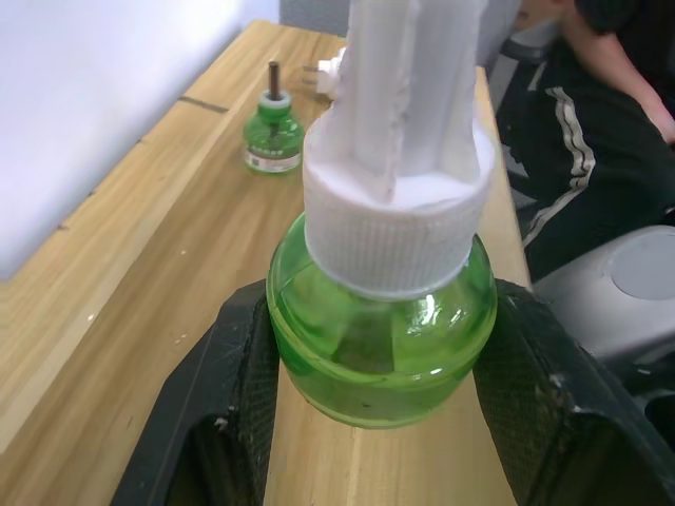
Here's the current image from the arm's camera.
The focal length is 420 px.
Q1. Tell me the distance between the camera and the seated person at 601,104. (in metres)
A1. 0.884

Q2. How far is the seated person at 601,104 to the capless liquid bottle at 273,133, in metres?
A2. 0.890

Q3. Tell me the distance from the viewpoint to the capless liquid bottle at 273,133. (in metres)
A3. 0.283

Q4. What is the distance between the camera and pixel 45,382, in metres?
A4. 0.177

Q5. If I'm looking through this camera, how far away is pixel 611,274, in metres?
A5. 0.305

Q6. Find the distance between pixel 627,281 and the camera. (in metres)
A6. 0.295

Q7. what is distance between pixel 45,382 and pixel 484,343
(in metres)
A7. 0.188

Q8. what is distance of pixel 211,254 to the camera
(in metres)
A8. 0.234

